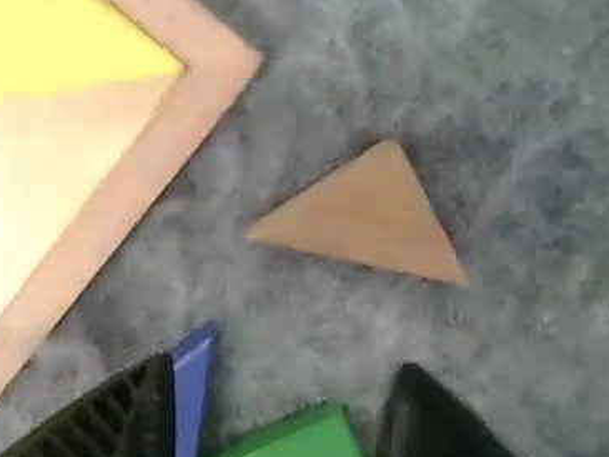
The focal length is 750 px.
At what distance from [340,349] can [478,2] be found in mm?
75

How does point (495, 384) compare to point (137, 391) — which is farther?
point (495, 384)

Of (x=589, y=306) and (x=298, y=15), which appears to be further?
(x=589, y=306)

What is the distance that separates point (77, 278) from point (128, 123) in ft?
0.106

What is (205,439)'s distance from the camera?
0.557ft

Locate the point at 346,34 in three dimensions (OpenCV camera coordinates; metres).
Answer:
(0.008, -0.037, 0.148)

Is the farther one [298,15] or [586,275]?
[586,275]

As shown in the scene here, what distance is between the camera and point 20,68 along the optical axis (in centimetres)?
13.3

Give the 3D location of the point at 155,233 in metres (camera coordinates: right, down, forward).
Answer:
(-0.031, 0.001, 0.154)

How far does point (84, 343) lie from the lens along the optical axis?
0.159 metres

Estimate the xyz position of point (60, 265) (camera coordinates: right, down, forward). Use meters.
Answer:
(-0.048, 0.007, 0.145)

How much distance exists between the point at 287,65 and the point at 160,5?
0.090 ft

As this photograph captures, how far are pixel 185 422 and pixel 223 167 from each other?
5.5 cm

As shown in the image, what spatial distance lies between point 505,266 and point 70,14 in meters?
0.101

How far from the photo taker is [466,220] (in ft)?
0.530

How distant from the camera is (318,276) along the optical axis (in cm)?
16.2

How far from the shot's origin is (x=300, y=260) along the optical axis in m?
0.160

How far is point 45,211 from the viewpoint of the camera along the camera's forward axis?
14.8cm

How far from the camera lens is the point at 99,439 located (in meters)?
0.105

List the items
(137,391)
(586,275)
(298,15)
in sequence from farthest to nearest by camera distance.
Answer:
(586,275) → (298,15) → (137,391)

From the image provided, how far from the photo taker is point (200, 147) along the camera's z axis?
0.491 ft

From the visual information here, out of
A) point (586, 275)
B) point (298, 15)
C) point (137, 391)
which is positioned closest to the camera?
point (137, 391)

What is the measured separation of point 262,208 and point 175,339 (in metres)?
0.035
